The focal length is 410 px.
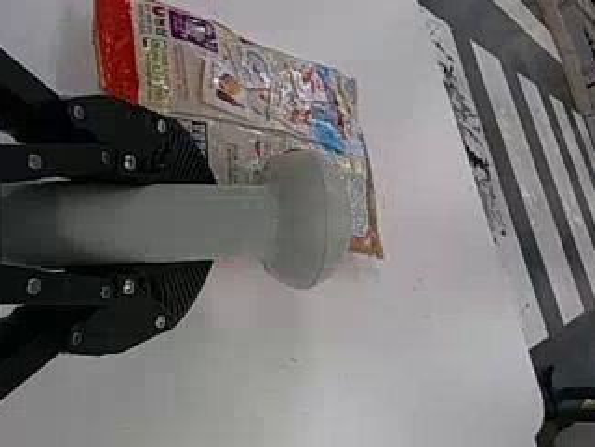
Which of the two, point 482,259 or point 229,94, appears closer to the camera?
point 229,94

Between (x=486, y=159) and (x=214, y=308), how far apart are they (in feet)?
8.719

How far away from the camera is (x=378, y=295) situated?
0.357m

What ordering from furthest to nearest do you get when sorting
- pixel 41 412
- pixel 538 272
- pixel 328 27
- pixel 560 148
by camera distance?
pixel 560 148
pixel 538 272
pixel 328 27
pixel 41 412

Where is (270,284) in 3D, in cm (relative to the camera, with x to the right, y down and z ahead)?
(-1.8, 4.3, 29.0)

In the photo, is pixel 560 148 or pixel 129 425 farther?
pixel 560 148

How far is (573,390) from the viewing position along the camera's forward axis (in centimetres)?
211.6

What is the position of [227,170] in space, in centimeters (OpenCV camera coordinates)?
(-4.4, -3.4, 26.5)

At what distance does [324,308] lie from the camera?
1.031 ft

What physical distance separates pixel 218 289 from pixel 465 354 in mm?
289

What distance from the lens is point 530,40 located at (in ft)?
14.633

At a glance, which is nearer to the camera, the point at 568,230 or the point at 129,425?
the point at 129,425

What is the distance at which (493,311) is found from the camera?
477mm

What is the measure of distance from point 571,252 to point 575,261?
8.1 cm

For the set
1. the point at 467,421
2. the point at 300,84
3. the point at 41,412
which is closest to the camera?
the point at 41,412

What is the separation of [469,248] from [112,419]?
419 mm

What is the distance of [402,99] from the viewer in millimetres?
495

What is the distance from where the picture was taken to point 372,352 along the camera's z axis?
331 mm

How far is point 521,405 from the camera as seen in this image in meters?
0.455

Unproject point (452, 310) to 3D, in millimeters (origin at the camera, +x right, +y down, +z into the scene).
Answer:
(168, 94, 423)

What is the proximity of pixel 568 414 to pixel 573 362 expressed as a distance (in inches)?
34.61

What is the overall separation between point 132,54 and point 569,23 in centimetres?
776.2

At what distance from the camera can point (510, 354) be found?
0.472m
